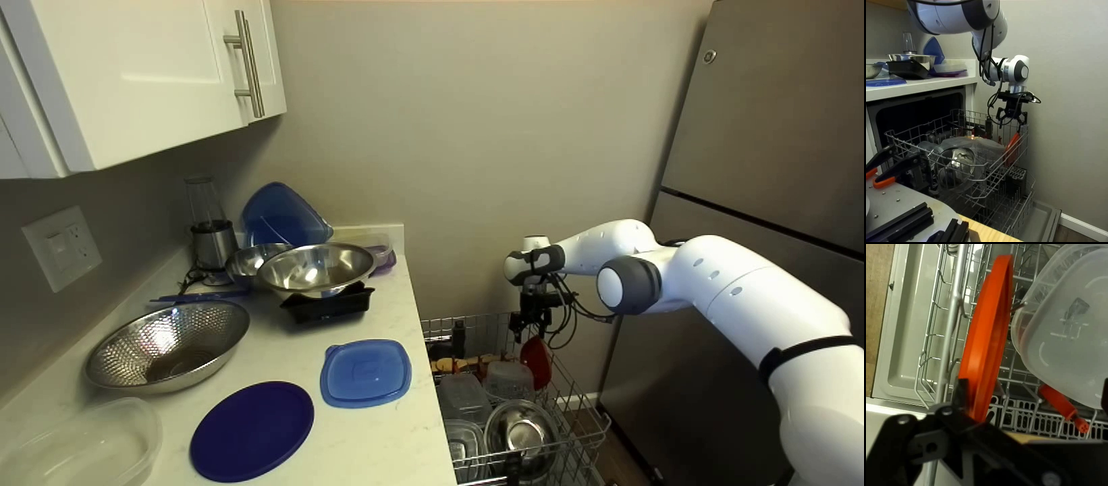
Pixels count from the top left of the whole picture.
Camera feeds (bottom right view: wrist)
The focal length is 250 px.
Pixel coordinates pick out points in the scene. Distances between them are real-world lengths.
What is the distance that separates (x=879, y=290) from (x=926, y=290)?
243 mm

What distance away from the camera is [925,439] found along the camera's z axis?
4.39 inches

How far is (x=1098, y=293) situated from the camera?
218 mm

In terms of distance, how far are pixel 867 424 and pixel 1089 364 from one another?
62.4cm

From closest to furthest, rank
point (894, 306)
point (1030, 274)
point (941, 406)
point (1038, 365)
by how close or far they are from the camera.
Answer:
1. point (941, 406)
2. point (1038, 365)
3. point (1030, 274)
4. point (894, 306)

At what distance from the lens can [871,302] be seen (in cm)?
79.6

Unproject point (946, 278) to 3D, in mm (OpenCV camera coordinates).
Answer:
(-104, -223, 636)

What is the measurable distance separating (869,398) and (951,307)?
0.75m

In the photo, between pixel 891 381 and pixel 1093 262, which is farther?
pixel 891 381

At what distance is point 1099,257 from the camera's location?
20.9 centimetres

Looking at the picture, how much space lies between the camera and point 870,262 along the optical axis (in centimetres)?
78.3

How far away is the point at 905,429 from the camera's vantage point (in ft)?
0.33

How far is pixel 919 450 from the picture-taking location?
11.2cm

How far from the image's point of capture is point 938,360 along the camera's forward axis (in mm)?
656

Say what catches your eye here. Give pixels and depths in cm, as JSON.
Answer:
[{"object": "side rail", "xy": [952, 324], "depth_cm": 17.3}, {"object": "red lid", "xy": [987, 341], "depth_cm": 18.7}]

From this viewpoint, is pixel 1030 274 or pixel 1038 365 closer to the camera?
pixel 1038 365

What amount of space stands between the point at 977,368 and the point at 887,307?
54.0cm

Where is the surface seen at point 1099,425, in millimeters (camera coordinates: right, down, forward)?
(151, 81, 328)
